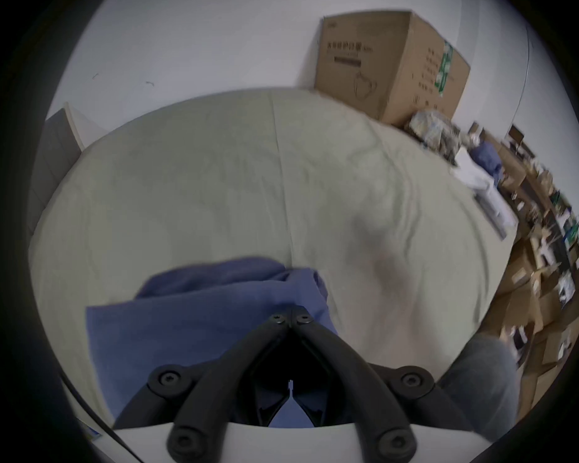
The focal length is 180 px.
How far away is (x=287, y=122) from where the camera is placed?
1.279ft

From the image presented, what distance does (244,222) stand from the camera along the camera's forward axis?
0.200 metres

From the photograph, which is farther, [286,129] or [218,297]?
[286,129]

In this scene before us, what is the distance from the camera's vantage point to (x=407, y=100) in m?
0.431

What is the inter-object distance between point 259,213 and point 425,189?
0.323 meters

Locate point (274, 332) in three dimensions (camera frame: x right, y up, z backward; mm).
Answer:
(-7, -49, -77)

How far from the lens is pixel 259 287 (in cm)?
13.8

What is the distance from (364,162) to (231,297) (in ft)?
1.029

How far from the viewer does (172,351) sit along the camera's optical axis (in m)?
0.111

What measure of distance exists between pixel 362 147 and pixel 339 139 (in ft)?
0.180

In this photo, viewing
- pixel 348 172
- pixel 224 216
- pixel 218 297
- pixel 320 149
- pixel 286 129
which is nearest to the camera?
pixel 218 297

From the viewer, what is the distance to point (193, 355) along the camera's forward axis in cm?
11.3

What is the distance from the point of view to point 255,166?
0.869ft

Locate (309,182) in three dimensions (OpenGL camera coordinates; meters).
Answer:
(0.030, 0.071, -0.249)

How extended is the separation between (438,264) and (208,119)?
0.605 meters

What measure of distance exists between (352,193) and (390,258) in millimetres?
109

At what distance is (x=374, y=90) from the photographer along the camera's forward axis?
46.3 centimetres

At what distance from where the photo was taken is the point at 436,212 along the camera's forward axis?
24.2 centimetres

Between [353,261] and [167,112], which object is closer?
[353,261]

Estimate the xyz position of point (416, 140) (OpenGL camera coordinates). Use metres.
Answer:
(0.440, 0.317, -0.455)

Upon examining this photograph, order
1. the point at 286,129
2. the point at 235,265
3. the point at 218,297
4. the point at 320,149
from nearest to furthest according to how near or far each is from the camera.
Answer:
the point at 218,297 < the point at 235,265 < the point at 320,149 < the point at 286,129

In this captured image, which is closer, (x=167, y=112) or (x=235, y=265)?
(x=235, y=265)

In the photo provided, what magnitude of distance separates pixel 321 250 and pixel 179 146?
36.3cm
